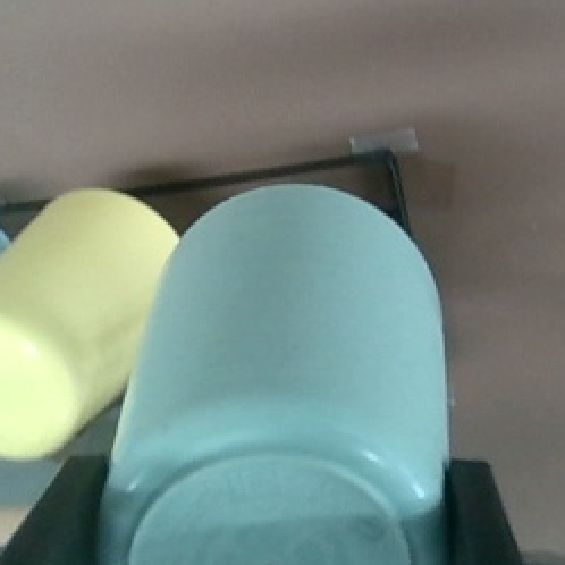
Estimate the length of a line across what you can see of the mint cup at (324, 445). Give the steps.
Physical span ≈ 5.6 cm
Edge pixels: (114, 441), (447, 448)
Span in the image = sqrt((447 - 114)^2 + (448 - 441)^2) = 333 px
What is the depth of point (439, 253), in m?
0.414
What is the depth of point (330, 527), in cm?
13.4
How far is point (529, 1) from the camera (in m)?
0.371
